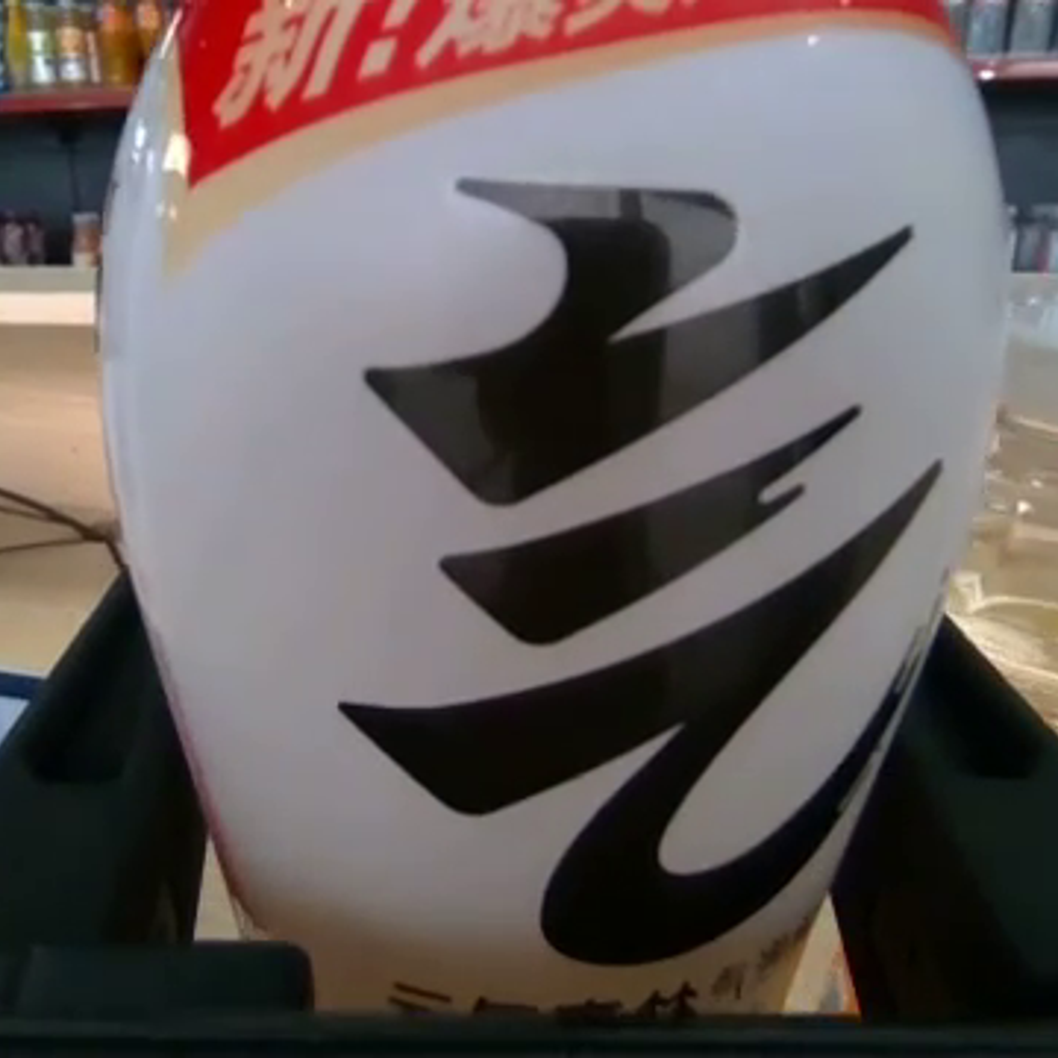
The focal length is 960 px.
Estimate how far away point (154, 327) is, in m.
0.062
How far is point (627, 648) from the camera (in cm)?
6.4
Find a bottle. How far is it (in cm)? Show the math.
Location: (539, 662)
Edges: (119, 509), (974, 509)
Apparent size = 974 - 119 = 855 px
True size ~ 6.2 cm
Depth = focal length * true size / apparent size = 960 * 6.2 / 855 = 7.0 cm
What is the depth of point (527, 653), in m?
0.064
